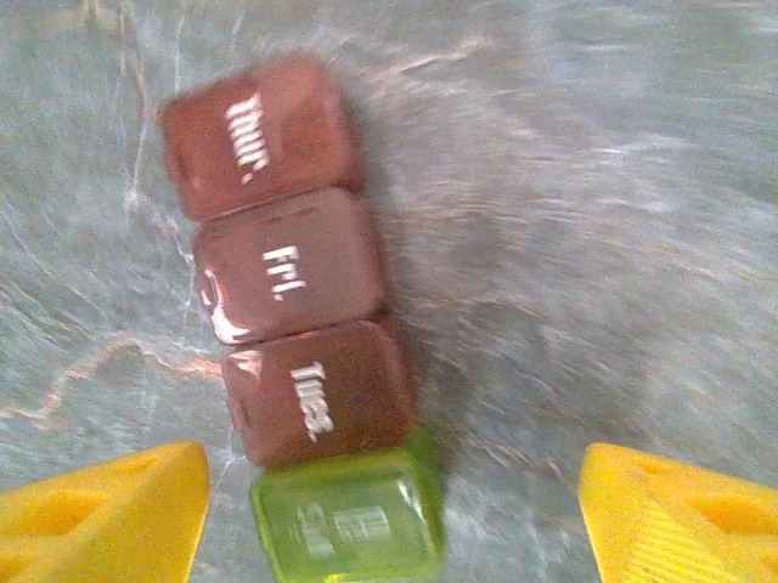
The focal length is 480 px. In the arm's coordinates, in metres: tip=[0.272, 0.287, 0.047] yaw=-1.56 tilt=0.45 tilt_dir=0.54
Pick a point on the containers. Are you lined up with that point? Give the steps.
Containers: at (298, 316)
Going straight down, the gripper lands at: (405, 448)
Gap right in the image ≈ -0.023 m
Gap up in the image ≈ 0.028 m
Image right, in the arm's axes = (cos(yaw), sin(yaw)) = (cos(-1.56), sin(-1.56)) = (0.011, -1.000)
Image up, in the arm's axes = (-sin(yaw), cos(yaw)) = (1.000, 0.011)
Move = gap right × image right + gap up × image up = -0.023 × (0.011, -1.000) + 0.028 × (1.000, 0.011) = (0.028, 0.023) m
New position = tip + move = (0.272, 0.287) + (0.028, 0.023) = (0.300, 0.310) m
Length of the move = √(0.028² + 0.023²) = 0.036 m
Lined up (within 0.02 m)? 0.036 ≥ 0.02, so no
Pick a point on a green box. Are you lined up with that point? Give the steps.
Green box: at (347, 516)
Going straight down, the gripper lands at: (405, 448)
Gap right in the image ≈ -0.012 m
Gap up in the image ≈ -0.016 m
Image right, in the arm's axes = (cos(yaw), sin(yaw)) = (cos(-1.56), sin(-1.56)) = (0.011, -1.000)
Image up, in the arm's axes = (-sin(yaw), cos(yaw)) = (1.000, 0.011)
Move = gap right × image right + gap up × image up = -0.012 × (0.011, -1.000) + (-0.016) × (1.000, 0.011) = (-0.016, 0.012) m
New position = tip + move = (0.272, 0.287) + (-0.016, 0.012) = (0.256, 0.299) m
Length of the move = √((-0.016)² + 0.012²) = 0.02000 m
Lined up (within 0.02 m)? 0.02000 ≥ 0.02, so no
